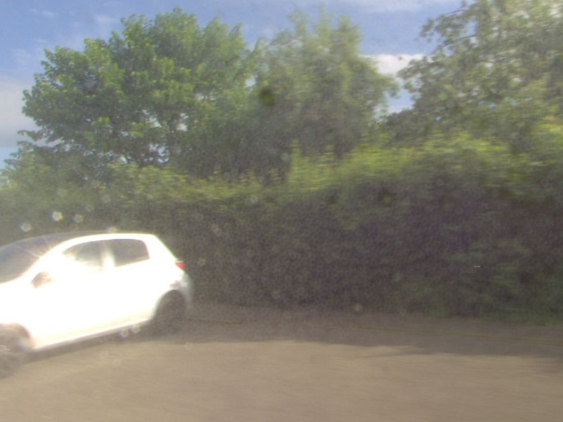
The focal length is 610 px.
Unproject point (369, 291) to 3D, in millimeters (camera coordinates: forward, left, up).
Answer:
(9466, -1378, -1221)

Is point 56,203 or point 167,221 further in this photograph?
point 56,203

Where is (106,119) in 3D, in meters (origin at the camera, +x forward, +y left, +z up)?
(23.02, 6.28, 3.16)

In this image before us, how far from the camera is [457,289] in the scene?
27.4ft

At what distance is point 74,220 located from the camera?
14210 mm

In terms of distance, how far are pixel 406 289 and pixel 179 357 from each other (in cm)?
357

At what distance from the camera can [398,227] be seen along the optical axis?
355 inches

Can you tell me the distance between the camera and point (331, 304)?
9489mm

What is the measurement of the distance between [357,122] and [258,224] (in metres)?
4.82

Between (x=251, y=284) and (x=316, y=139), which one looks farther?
(x=316, y=139)

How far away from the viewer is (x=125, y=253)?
364 inches

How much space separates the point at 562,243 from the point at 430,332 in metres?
2.60

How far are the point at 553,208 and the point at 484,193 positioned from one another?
95 cm

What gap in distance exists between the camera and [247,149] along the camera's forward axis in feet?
56.2

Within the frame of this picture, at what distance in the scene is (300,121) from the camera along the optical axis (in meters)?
13.8

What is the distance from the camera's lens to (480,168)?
8.93m

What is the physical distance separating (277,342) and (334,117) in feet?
23.9

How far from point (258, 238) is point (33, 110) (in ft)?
60.5

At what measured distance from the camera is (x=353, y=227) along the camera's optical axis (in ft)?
30.0

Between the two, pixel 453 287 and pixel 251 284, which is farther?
pixel 251 284

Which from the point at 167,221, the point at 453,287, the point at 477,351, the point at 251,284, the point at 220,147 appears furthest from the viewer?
the point at 220,147

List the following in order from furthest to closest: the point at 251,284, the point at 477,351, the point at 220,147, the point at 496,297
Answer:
1. the point at 220,147
2. the point at 251,284
3. the point at 496,297
4. the point at 477,351

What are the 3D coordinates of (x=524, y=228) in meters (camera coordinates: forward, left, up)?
(8.34, -3.42, -0.23)
